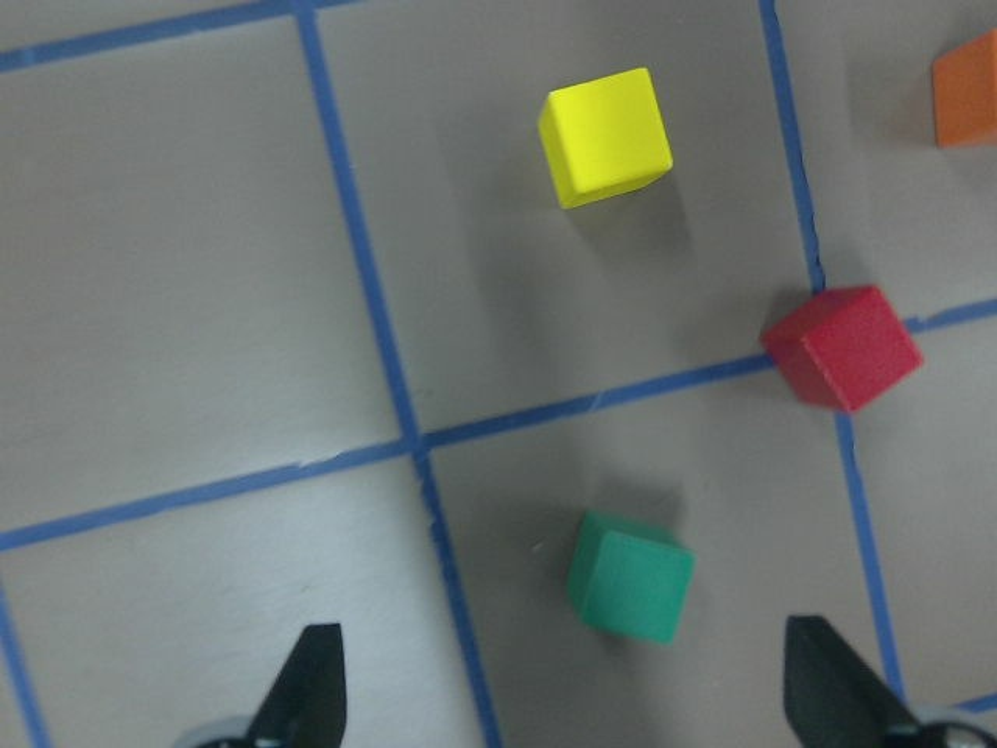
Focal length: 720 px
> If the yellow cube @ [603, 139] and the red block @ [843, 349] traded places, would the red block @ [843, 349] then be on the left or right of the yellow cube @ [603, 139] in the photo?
left
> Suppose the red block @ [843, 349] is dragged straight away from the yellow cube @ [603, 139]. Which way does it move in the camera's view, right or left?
right
